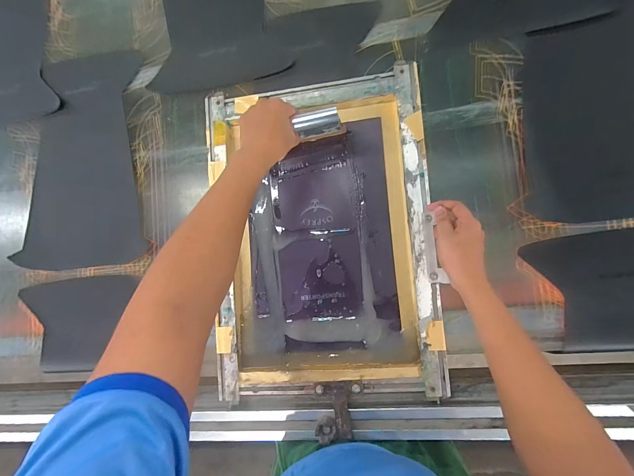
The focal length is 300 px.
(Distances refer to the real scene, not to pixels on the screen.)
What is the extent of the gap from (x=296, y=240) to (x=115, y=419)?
403 millimetres

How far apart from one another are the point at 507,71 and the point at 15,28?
1.039 metres

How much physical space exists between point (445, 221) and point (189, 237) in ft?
1.175

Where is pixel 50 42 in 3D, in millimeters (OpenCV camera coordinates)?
(-579, -424, 653)

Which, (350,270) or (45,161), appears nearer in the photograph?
(350,270)

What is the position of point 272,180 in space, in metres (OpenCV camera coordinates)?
(-0.085, -0.109, 0.573)

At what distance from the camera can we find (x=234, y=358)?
54.3cm

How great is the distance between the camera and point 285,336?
555 mm

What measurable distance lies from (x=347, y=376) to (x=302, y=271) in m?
0.196

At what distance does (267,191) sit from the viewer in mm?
574

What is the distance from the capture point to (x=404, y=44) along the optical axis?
21.65 inches

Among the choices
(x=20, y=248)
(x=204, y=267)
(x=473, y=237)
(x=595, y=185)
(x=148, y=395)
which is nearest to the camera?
(x=148, y=395)

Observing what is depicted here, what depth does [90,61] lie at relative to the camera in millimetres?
653

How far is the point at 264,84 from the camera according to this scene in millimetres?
591

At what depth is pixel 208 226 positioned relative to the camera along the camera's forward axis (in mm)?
321

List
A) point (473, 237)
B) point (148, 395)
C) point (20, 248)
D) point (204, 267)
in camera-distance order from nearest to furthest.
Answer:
point (148, 395)
point (204, 267)
point (473, 237)
point (20, 248)

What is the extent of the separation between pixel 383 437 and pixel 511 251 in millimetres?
380

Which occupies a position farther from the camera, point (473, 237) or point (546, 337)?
point (546, 337)

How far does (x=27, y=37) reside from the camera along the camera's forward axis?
687mm

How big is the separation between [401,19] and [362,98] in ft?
0.557

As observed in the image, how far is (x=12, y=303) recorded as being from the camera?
2.119ft

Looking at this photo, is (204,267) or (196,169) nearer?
(204,267)

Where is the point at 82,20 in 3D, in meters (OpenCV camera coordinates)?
(-0.506, -0.468, 0.648)
